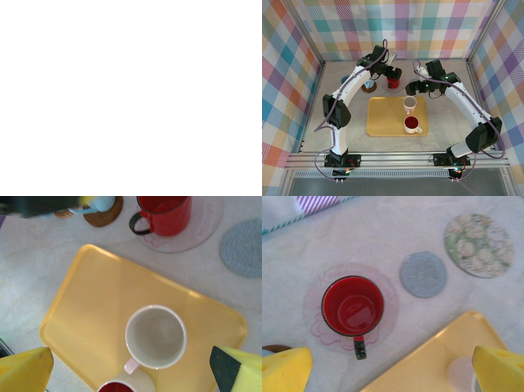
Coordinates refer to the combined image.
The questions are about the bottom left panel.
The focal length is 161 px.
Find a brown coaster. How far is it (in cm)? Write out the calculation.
Position in the image: (104, 216)
Edge pixels: (89, 223), (122, 204)
Apparent size = √((122 - 89)² + (223 - 204)²) = 38 px
Physical size ≈ 9.3 cm
Distance from the camera = focal length · physical size / apparent size = 161 · 9.3 / 38 = 39.4 cm
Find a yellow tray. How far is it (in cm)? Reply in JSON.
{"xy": [90, 302], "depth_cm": 37.1}
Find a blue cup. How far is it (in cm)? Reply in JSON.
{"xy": [102, 204], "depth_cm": 35.5}
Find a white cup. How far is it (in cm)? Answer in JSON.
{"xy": [155, 337], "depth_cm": 30.2}
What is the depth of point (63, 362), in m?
0.370
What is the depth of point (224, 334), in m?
0.266
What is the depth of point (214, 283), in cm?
28.6
